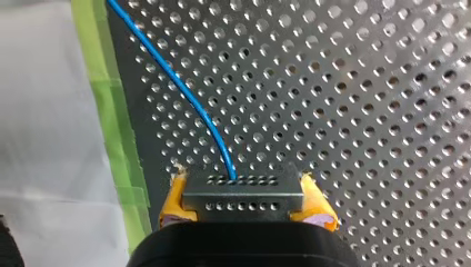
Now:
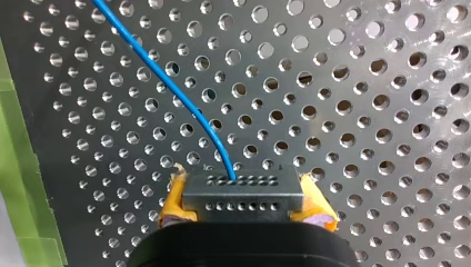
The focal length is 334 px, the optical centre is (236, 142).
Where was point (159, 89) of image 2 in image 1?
[219, 92]
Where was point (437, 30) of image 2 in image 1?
[407, 63]
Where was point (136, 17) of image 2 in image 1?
[206, 44]
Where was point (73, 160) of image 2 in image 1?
[158, 136]
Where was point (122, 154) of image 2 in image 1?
[191, 133]
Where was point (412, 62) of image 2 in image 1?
[391, 83]
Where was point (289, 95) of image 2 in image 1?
[306, 100]
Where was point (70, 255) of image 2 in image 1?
[151, 199]
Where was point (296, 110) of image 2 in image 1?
[310, 111]
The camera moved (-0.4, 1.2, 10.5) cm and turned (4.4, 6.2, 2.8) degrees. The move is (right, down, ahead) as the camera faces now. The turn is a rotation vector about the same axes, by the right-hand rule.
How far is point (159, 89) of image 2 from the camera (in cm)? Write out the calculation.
In image 1: (219, 92)
Lens distortion: small
Corrected for the turn = (219, 92) rotated by (-4.4, -6.2, -2.8) degrees = (181, 119)
Parallax in y = 119 - 89 = 30 px
Pixels from centre = 119 - 142 = -23 px
Depth = (focal length · move down - pixels from centre · move ahead) / parallax = (334 · 1.2 - (-23) · 10.5) / 30 = (400.8 - (-241.5)) / 30 = 642.3 / 30 = 21.4 cm
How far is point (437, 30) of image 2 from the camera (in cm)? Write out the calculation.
In image 1: (407, 63)
Lens distortion: small
Corrected for the turn = (407, 63) rotated by (-4.4, -6.2, -2.8) degrees = (358, 86)
Parallax in x = 358 - 437 = -79 px
Pixels from centre = 358 - 236 = 122 px
Depth = (focal length · move right - pixels from centre · move ahead) / parallax = (334 · (-0.4) - 122 · 10.5) / (-79) = (-133.6 - 1281) / (-79) = -1414.6 / (-79) = 17.9 cm
